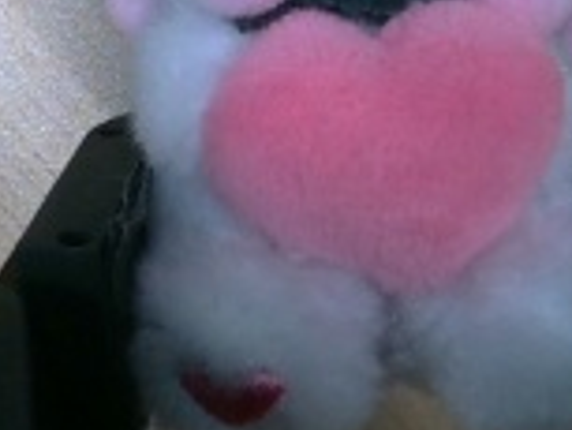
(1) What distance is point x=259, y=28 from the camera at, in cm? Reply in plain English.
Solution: Seen from the camera, point x=259, y=28 lies at a depth of 7.3 cm.
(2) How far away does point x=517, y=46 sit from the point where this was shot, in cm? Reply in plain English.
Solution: The camera sees point x=517, y=46 at a depth of 7.0 cm.
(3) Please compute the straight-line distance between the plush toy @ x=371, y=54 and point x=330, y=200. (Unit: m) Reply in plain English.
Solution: The actual distance between the plush toy @ x=371, y=54 and point x=330, y=200 is close to 0.013 m.
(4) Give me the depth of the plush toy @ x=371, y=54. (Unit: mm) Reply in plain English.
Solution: The range from the camera to the plush toy @ x=371, y=54 is 70 mm.
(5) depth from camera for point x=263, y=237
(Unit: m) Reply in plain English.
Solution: The distance from the camera to point x=263, y=237 is 0.074 m.
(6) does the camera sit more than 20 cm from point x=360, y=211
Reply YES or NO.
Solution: NO
